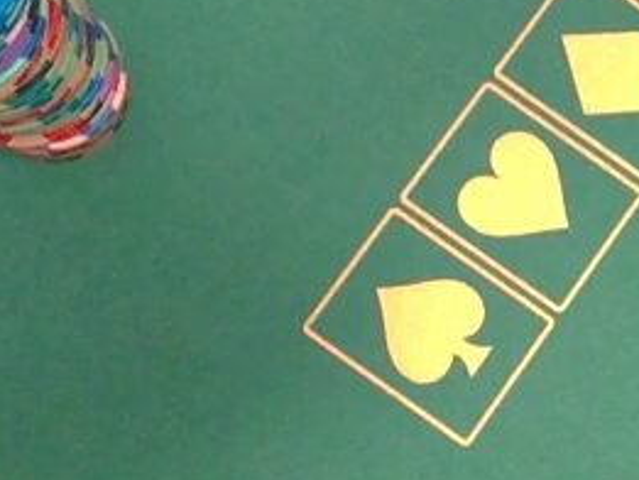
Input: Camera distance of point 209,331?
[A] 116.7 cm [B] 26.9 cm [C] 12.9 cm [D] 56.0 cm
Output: B
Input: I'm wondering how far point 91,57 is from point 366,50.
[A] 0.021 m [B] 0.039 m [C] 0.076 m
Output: C
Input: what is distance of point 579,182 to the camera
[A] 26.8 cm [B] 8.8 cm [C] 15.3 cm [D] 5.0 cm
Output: A
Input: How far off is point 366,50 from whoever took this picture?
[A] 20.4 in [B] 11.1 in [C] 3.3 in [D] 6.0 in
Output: B
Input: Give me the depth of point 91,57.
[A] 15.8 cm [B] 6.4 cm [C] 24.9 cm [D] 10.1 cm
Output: C
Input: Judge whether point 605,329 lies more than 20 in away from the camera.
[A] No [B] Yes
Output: A
